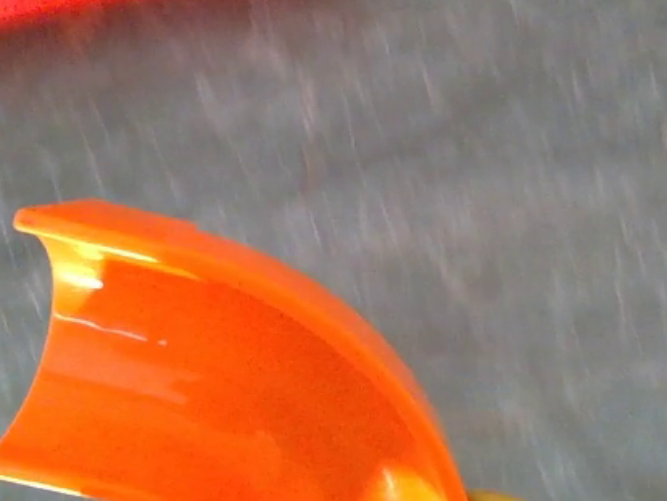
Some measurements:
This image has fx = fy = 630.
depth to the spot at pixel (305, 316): 0.068 m
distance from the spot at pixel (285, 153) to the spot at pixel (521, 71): 0.077 m
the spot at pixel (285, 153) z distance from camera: 0.201 m
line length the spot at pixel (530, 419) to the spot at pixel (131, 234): 0.141 m
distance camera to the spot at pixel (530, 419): 0.176 m
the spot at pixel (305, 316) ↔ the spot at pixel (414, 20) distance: 0.158 m
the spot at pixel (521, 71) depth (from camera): 0.194 m
